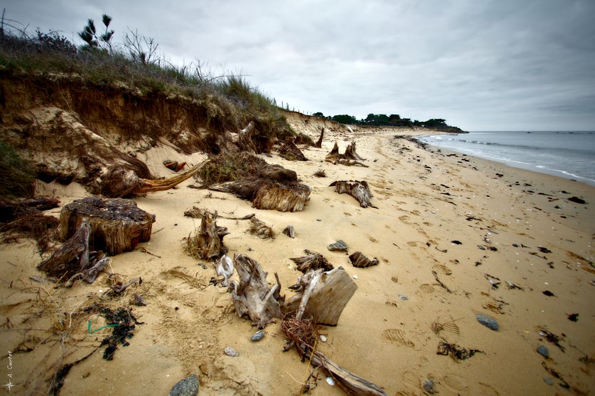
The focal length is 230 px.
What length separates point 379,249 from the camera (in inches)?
138

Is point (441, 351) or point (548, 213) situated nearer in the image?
point (441, 351)

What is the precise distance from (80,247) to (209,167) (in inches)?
137

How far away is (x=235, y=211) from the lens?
4004 millimetres

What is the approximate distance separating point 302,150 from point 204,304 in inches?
423

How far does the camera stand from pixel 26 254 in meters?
2.24

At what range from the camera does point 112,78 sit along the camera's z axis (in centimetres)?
517

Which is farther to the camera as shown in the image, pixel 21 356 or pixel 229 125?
pixel 229 125

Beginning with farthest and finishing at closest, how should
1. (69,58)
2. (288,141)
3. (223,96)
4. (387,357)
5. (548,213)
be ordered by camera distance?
1. (288,141)
2. (223,96)
3. (548,213)
4. (69,58)
5. (387,357)

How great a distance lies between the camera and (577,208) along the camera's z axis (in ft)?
21.9

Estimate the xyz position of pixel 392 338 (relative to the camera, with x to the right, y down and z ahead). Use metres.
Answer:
(0.86, 1.28, 2.10)

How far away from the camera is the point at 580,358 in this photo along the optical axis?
2.24 meters

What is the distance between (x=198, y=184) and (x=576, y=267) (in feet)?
23.1

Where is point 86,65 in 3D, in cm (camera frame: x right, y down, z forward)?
(-451, -284, 497)

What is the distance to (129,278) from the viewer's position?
223cm

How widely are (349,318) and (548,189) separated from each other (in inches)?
441

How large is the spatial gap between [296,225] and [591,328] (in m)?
3.70

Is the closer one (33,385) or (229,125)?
(33,385)

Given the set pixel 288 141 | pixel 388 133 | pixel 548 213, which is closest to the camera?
pixel 548 213

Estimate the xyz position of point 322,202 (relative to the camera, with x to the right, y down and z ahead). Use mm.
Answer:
(542, 100, 5023)

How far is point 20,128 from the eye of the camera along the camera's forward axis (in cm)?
394

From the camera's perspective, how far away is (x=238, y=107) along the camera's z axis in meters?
8.60

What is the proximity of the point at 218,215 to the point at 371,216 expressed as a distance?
9.48ft
